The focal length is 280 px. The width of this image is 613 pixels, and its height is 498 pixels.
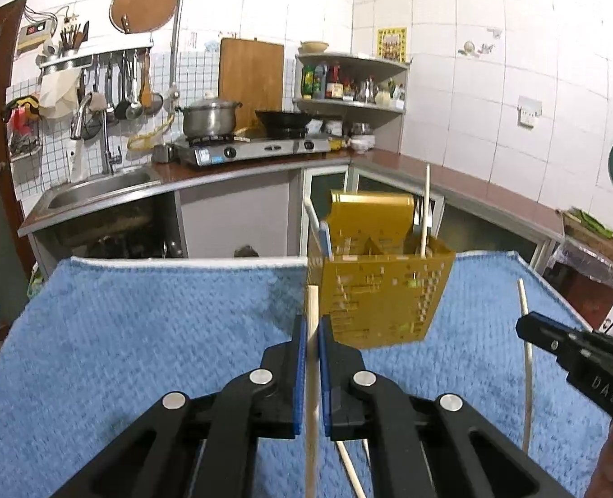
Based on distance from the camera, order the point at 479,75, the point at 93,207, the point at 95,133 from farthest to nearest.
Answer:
the point at 479,75, the point at 95,133, the point at 93,207

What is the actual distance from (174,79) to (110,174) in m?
0.584

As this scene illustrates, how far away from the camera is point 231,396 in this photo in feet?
0.218

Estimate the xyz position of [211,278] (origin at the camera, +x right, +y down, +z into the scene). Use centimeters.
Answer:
(-14.9, 4.6, 41.9)

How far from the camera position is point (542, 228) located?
2.469 feet

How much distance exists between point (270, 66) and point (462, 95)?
3.837ft

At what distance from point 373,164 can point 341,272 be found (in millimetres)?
1178

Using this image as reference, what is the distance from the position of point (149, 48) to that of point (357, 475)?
5.230 feet

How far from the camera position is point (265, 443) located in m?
0.204

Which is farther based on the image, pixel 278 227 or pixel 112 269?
pixel 278 227

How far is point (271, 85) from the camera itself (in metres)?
1.501

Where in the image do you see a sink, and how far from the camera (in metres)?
(100,189), 0.834 metres

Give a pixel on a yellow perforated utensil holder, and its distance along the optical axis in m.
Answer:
(380, 284), 0.270 m

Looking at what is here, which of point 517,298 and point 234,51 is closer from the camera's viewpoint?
point 517,298

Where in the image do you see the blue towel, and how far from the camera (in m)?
(154, 352), 0.279 m

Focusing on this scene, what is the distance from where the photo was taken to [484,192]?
108.3 centimetres

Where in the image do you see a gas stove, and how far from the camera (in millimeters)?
[253, 146], 1104 millimeters

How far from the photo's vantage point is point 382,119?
1.762 metres

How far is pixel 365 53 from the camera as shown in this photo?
66.07 inches

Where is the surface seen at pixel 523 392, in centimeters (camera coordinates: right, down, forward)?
(27.3, 18.0, 23.6)

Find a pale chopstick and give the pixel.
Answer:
(311, 419)

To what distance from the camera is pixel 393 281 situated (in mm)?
271
